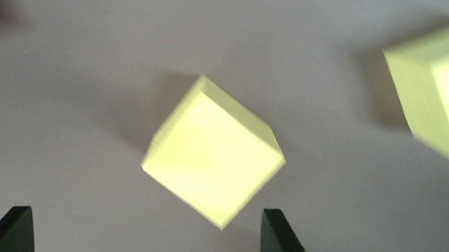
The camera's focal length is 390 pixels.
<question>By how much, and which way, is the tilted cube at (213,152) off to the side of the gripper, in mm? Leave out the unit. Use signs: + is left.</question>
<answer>-34</answer>
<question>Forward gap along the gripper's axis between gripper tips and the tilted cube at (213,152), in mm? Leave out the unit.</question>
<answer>60</answer>
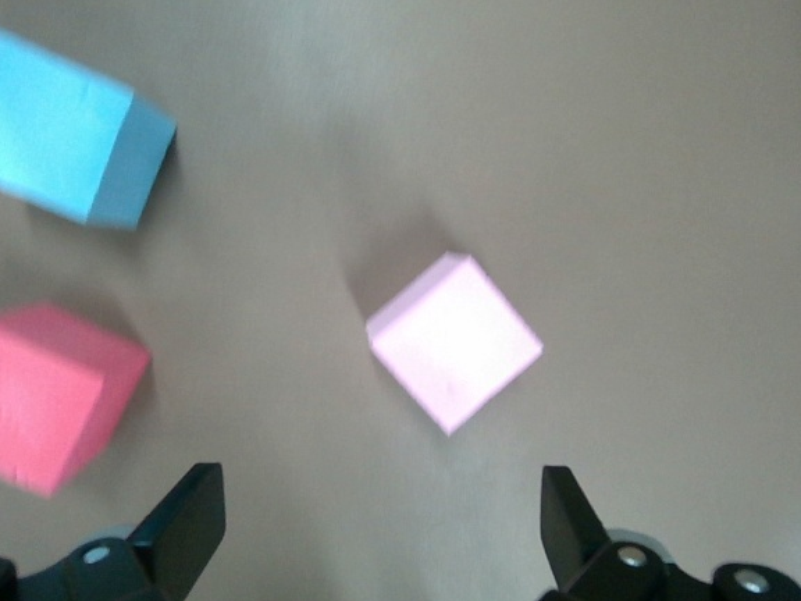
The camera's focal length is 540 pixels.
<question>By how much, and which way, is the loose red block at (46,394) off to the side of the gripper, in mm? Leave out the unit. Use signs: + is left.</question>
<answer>157</answer>
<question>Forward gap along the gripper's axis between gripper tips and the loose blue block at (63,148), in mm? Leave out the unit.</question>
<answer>78</answer>
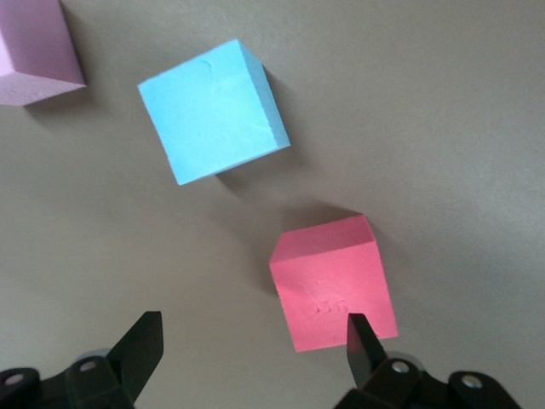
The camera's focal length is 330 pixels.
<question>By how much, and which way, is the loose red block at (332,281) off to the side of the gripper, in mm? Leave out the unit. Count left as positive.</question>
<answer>-43</answer>
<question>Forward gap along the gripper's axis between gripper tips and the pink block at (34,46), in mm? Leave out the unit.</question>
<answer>56</answer>
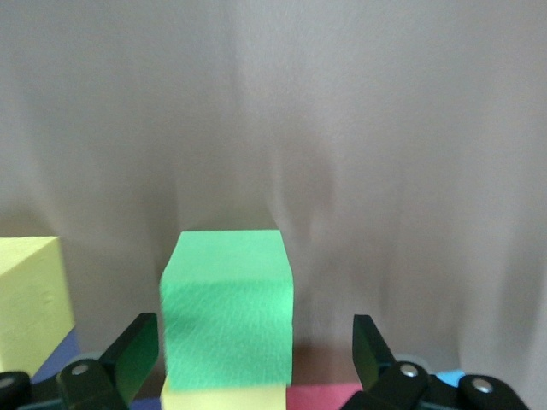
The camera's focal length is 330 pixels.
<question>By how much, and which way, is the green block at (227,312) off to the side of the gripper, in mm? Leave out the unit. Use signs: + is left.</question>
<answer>11</answer>
